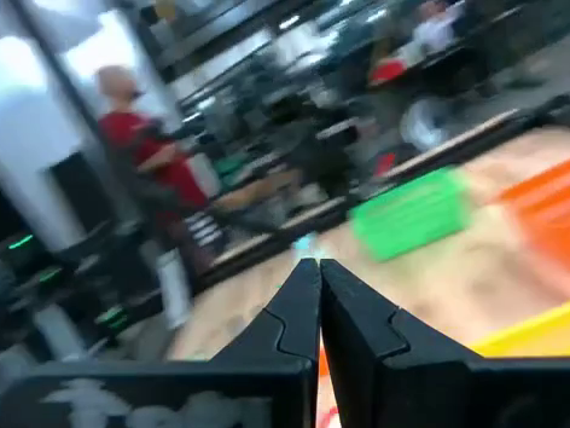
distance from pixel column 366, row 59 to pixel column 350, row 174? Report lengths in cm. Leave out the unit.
312.5
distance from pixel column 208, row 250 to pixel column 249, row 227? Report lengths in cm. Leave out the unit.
12.0
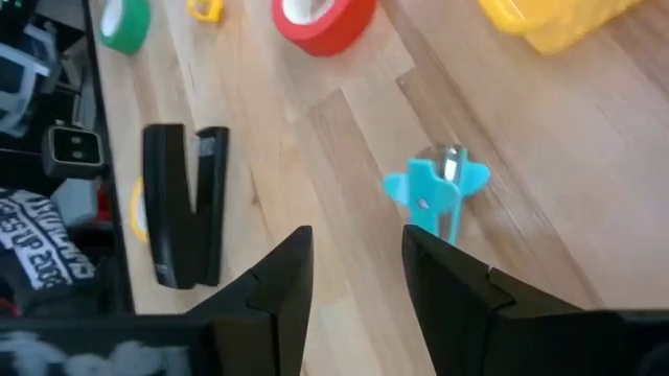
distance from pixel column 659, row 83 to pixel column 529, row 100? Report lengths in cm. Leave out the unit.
4.1
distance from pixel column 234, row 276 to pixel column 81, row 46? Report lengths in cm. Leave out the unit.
298.0
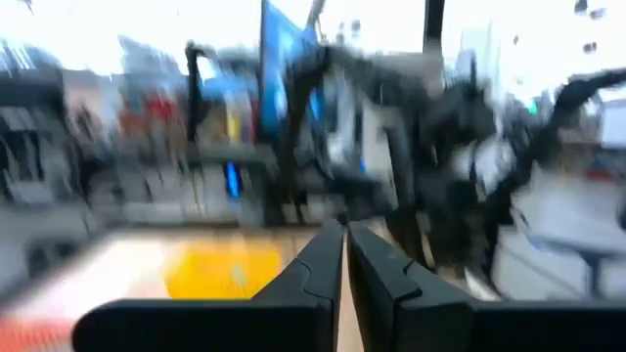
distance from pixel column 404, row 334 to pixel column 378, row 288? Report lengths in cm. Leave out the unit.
1.5
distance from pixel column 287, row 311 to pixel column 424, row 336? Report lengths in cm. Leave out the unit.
2.6
